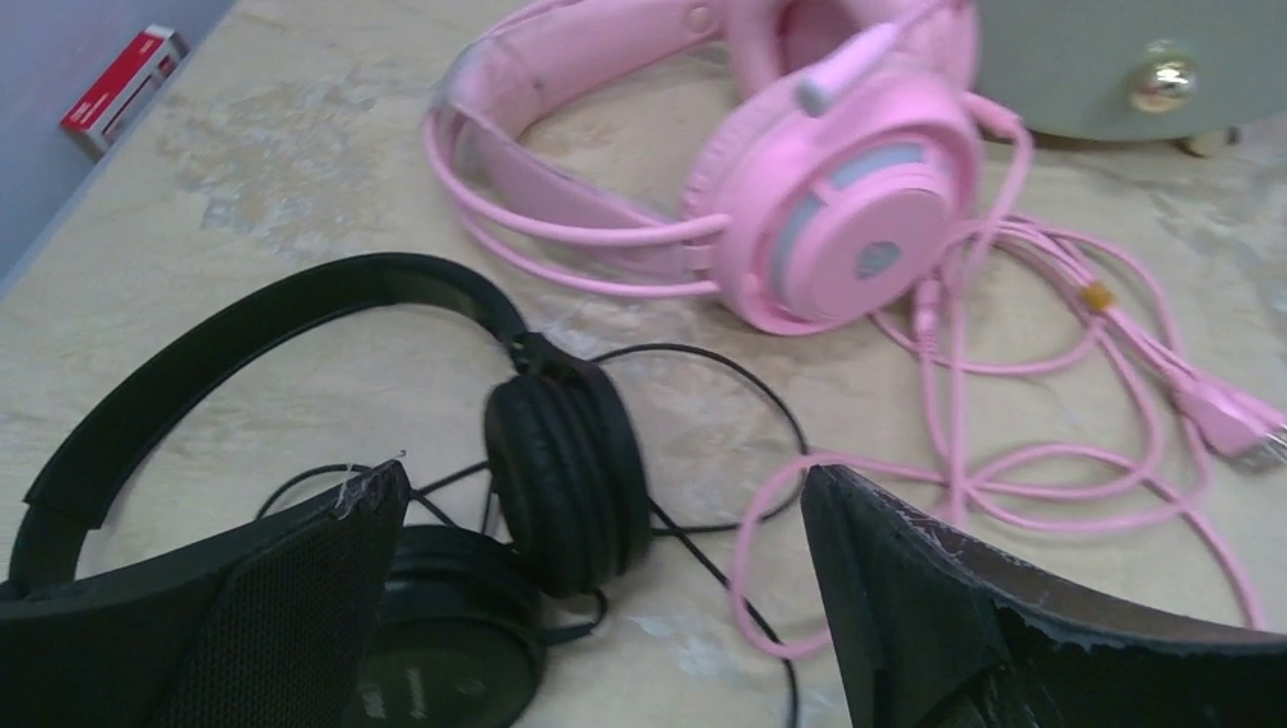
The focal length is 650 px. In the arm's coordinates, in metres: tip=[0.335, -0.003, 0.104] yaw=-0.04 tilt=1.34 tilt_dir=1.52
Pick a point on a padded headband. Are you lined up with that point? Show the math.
Padded headband: pixel (346, 287)
Where the gripper would land if lowered straight down: (616, 516)
Gap right in the picture ≈ -0.104 m
Gap up in the picture ≈ 0.096 m
Picture right, in the arm's axes = (cos(yaw), sin(yaw)) = (cos(-0.04), sin(-0.04)) = (0.999, -0.040)
Picture up, in the arm's axes = (-sin(yaw), cos(yaw)) = (0.040, 0.999)
Move = gap right · picture right + gap up · picture up = -0.104 · (0.999, -0.040) + 0.096 · (0.040, 0.999) = (-0.100, 0.100) m
Target = tip + move = (0.335, -0.003) + (-0.100, 0.100) = (0.235, 0.097) m
Distance to move = √((-0.100)² + 0.100²) = 0.141 m
Lined up (within 0.02 m)? 0.141 ≥ 0.02, so no
